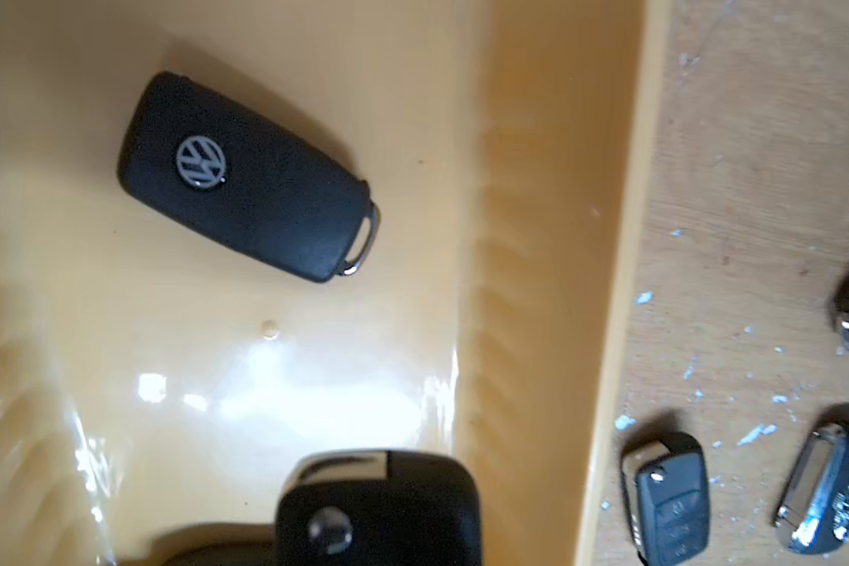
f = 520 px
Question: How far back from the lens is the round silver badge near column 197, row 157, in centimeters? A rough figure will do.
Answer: I'd estimate 13 cm.

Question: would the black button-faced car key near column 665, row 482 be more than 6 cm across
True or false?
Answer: false

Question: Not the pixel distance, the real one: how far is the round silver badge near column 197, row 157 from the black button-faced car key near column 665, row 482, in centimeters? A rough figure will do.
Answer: Around 22 cm, point to point.

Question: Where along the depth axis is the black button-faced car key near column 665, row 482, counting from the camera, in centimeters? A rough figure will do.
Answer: Its depth is about 22 cm.

